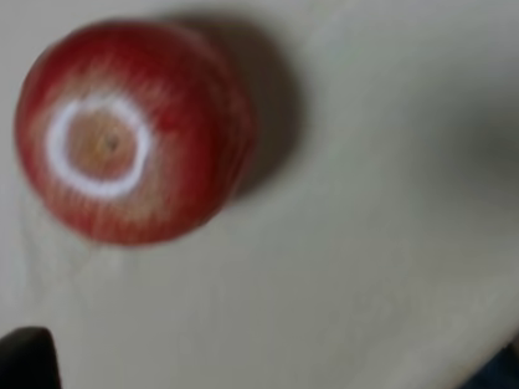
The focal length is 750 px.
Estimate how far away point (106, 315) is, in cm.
31.3
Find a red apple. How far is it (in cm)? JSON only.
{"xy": [134, 117], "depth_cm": 22.7}
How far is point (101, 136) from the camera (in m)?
0.228
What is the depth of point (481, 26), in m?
0.284
